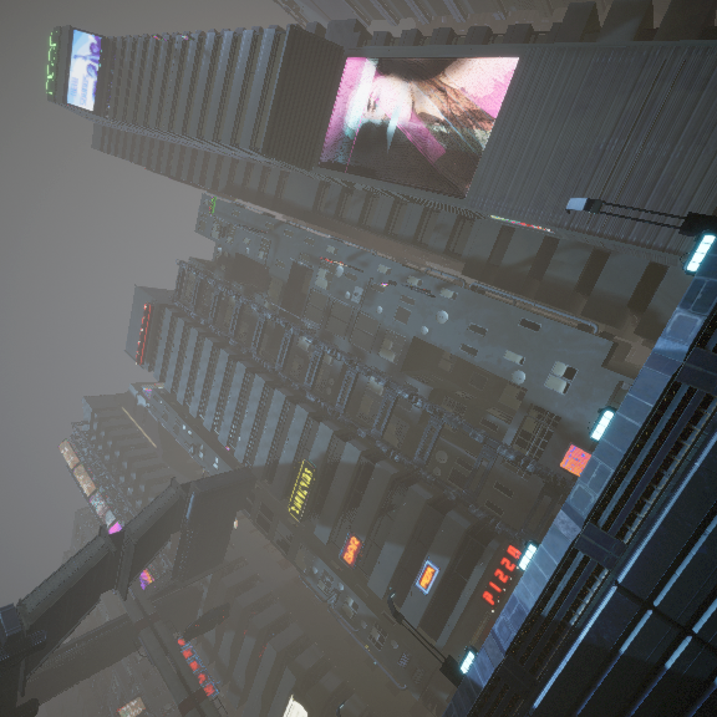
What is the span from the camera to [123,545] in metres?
28.1

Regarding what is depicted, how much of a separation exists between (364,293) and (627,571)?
25407 mm

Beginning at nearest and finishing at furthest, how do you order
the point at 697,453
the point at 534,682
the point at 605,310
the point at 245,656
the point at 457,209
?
the point at 697,453
the point at 534,682
the point at 605,310
the point at 457,209
the point at 245,656

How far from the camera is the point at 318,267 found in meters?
36.1

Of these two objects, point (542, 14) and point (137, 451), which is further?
point (137, 451)

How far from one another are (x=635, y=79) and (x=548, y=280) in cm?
1064

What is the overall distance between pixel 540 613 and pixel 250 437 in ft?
97.0

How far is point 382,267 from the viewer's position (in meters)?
31.9

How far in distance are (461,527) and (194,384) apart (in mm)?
32245

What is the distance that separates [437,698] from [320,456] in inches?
803

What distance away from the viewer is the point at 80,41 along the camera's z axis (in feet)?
170

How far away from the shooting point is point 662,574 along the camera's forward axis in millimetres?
10941

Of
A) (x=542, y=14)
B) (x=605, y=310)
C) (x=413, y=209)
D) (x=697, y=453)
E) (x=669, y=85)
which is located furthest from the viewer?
(x=542, y=14)

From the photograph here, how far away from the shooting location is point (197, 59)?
39.7 metres

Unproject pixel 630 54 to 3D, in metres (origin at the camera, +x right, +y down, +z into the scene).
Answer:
(13.76, -15.36, 20.68)

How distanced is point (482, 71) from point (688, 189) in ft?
53.3

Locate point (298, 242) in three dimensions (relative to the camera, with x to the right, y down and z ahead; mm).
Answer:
(-5652, -10815, 37625)

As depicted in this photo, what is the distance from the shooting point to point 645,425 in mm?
11646

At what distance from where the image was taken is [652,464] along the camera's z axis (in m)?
11.5

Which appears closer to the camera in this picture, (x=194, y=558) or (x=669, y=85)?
(x=669, y=85)

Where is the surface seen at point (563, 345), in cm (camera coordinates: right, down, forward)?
(1227, -74, 2391)

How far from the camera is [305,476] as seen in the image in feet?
108

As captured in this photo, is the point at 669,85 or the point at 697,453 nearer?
the point at 697,453
